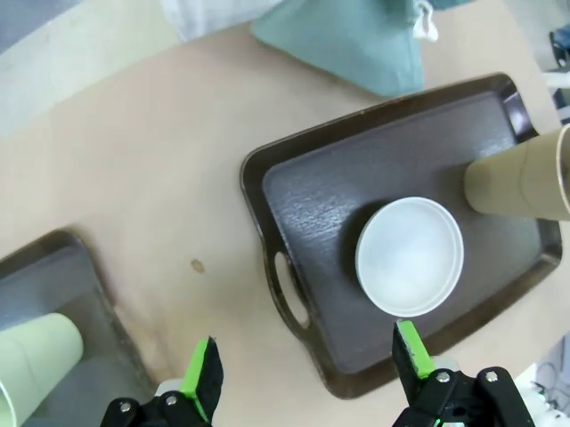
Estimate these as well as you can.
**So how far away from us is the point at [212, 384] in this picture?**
0.113 m

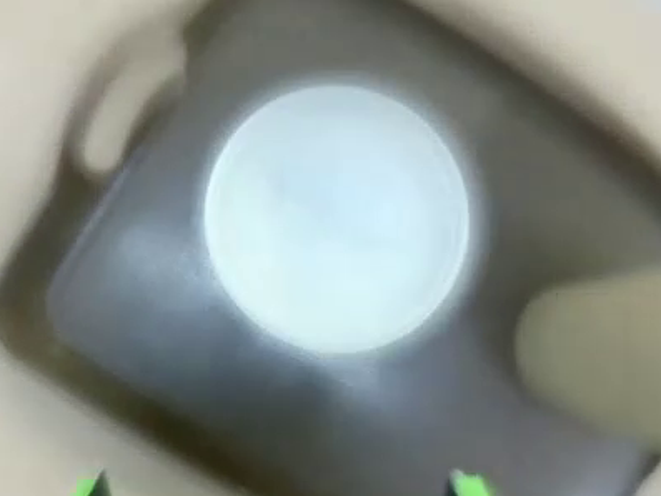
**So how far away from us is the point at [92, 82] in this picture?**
0.299 m

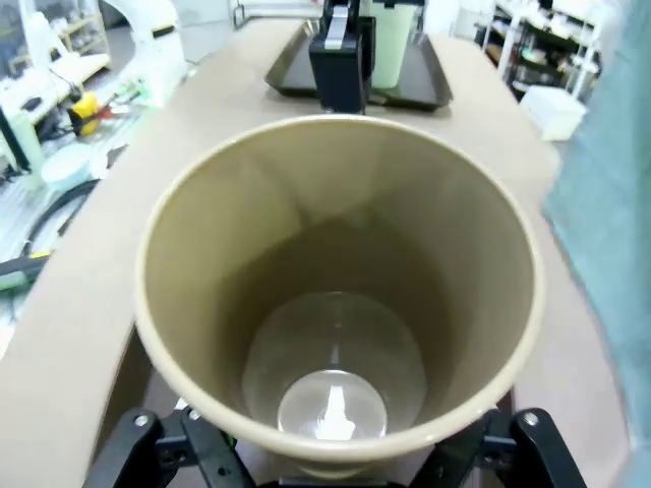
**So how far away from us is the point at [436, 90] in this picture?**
0.546 m

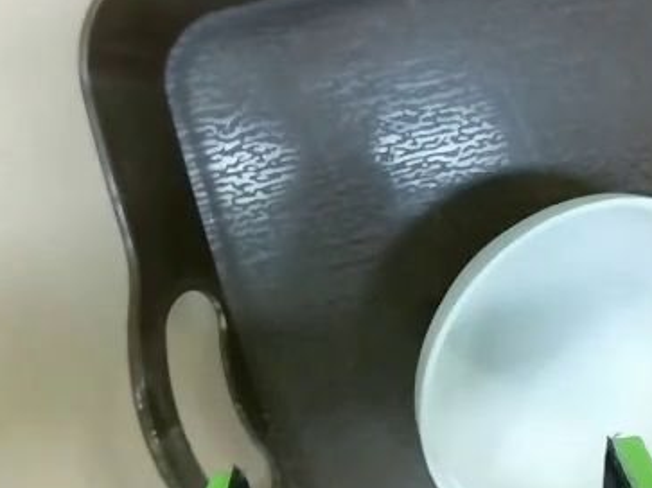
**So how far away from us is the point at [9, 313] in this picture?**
0.200 m

